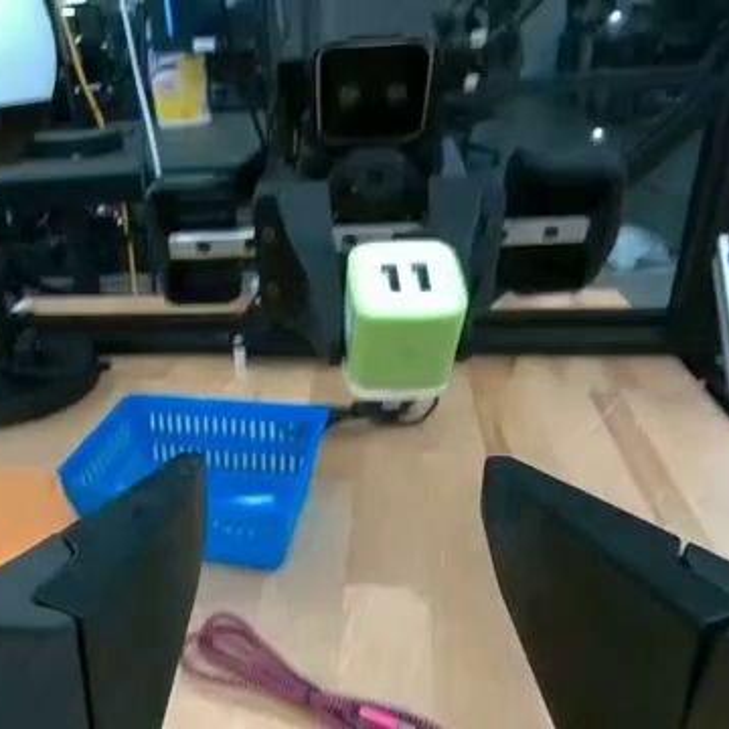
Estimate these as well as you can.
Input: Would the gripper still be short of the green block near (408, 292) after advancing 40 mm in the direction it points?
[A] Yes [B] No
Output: A
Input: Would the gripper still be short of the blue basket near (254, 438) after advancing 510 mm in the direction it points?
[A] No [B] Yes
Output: A
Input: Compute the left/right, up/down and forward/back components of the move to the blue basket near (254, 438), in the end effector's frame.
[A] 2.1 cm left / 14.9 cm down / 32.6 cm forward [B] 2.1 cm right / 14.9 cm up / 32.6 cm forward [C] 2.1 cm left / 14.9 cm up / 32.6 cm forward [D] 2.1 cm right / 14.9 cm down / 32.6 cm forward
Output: A
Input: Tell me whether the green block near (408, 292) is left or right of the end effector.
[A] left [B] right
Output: B
